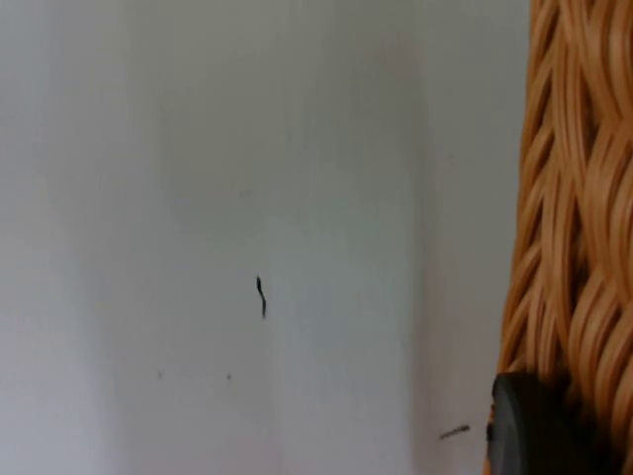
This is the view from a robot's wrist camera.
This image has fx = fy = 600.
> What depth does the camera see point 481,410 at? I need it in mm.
~239 mm
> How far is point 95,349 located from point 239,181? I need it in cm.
~6.4 cm
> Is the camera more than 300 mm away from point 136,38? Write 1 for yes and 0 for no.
0
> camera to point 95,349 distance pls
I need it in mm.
~175 mm
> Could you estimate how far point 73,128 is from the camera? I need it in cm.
~16.1 cm
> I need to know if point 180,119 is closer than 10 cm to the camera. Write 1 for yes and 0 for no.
0
